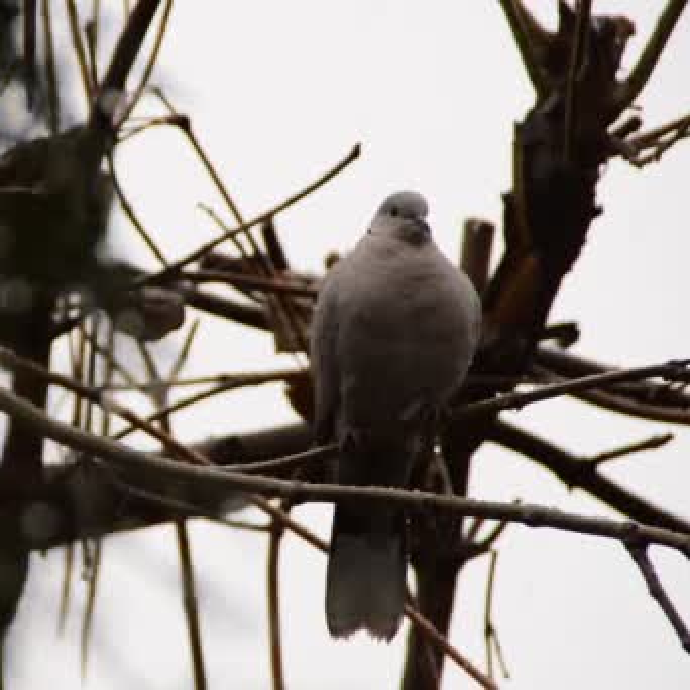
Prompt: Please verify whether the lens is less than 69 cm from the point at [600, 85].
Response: no

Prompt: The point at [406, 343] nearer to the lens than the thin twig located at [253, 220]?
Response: no

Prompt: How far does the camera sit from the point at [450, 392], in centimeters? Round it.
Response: 187 cm

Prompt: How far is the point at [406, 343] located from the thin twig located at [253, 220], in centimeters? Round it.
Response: 44 cm

